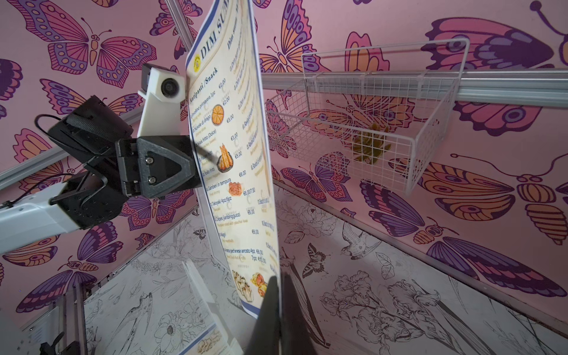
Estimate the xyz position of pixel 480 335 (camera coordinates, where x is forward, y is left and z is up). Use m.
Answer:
(0.378, -0.382, -0.286)

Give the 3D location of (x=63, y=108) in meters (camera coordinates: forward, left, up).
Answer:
(0.569, 0.617, 0.174)

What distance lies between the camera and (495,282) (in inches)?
16.88

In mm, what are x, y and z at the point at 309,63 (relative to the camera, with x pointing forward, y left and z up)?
(452, -69, 233)

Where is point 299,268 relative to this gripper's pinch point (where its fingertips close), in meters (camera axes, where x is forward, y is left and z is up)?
(0.461, -0.057, -0.194)

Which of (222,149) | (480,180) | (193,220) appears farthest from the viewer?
(193,220)

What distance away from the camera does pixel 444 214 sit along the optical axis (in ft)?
1.406

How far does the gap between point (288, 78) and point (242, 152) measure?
0.380 metres

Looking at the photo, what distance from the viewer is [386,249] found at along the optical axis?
1.753ft

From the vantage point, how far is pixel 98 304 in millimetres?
631

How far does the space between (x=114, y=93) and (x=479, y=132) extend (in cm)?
91.7

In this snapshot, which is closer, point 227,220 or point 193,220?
point 227,220

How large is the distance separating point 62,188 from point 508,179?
66.7cm

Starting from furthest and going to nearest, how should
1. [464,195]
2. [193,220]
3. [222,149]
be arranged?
1. [193,220]
2. [464,195]
3. [222,149]

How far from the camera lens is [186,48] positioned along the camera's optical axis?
2.405 feet

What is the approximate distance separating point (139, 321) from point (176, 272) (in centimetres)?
13.8

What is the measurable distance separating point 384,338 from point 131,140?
1.809 feet

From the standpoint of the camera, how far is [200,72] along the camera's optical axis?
0.200m

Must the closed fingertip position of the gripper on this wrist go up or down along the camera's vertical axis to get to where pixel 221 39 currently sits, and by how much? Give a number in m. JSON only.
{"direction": "up", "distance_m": 0.149}

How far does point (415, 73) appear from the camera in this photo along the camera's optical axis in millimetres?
310

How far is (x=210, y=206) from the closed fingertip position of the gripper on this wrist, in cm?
13.4

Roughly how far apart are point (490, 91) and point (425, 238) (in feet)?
1.174

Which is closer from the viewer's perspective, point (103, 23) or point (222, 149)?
point (222, 149)

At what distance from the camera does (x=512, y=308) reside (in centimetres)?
39.6

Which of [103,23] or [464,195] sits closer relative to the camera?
[464,195]

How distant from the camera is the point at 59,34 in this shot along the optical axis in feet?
1.730

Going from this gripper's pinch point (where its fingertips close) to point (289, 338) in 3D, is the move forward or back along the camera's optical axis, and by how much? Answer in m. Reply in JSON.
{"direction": "back", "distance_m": 0.034}
